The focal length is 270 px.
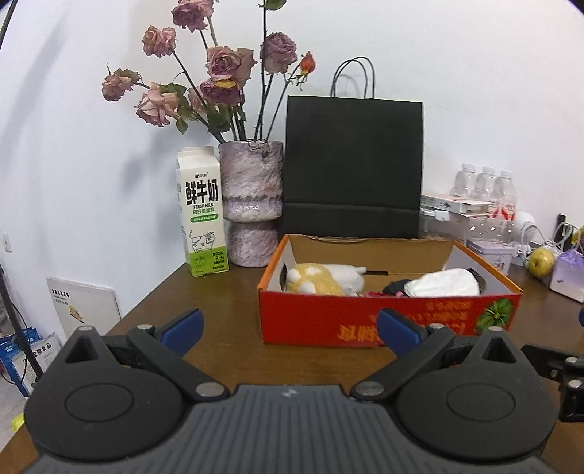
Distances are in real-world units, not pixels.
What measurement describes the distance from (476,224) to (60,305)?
1.421 meters

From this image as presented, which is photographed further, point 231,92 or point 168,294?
point 168,294

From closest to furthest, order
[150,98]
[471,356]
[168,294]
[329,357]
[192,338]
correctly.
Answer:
[471,356], [192,338], [329,357], [150,98], [168,294]

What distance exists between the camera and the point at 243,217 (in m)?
0.487

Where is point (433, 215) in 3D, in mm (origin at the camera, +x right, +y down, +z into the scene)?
(269, -52, 462)

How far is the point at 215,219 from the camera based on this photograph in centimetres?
47.9

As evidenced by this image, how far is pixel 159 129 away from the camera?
0.584 meters

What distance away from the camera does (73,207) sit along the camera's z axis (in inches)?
26.33

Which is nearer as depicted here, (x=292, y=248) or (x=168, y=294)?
(x=168, y=294)

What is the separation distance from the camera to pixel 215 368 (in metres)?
0.260

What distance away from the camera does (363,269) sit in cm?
39.7

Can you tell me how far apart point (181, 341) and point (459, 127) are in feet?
2.232

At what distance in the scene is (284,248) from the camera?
446 millimetres

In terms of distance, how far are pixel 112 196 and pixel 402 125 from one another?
2.432 feet

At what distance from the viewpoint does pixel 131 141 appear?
1.958 feet

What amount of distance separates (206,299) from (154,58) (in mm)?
626

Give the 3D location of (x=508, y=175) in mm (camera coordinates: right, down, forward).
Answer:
(534, -164, 493)

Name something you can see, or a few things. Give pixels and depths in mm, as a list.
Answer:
- black paper bag [352, 164]: 464 mm
- yellow-and-white plush toy [325, 279]: 349 mm
- red cardboard box [329, 321]: 281 mm
- milk carton [201, 212]: 461 mm
- dark wooden table [226, 292]: 432 mm
